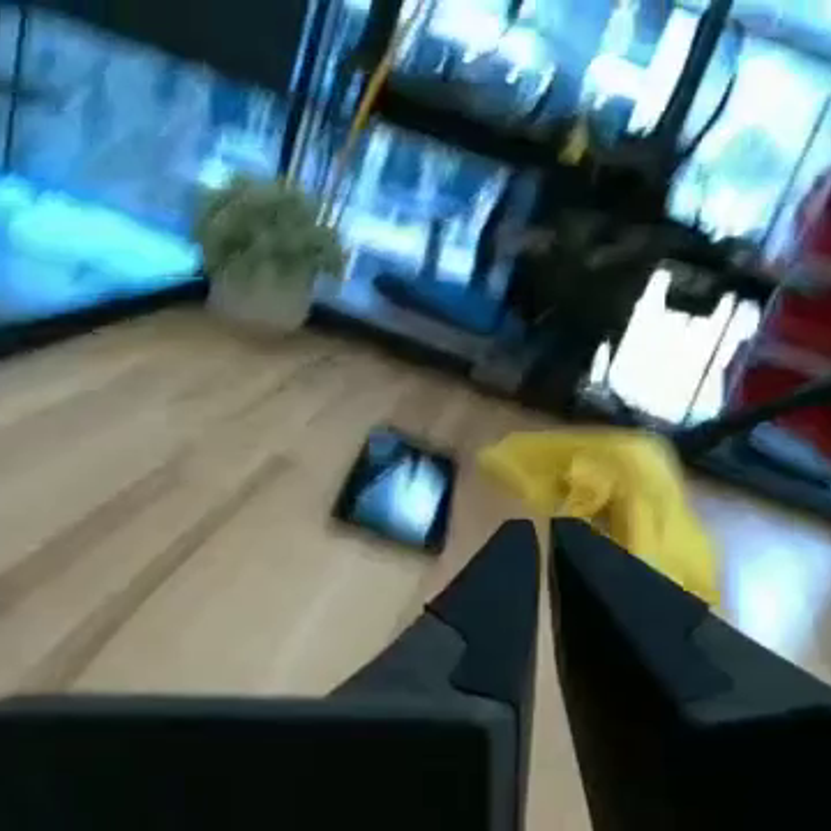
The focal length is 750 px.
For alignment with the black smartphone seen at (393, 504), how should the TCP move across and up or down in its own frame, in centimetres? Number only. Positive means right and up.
-6.4, -17.5
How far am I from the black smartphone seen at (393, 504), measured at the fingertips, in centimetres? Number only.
41.9
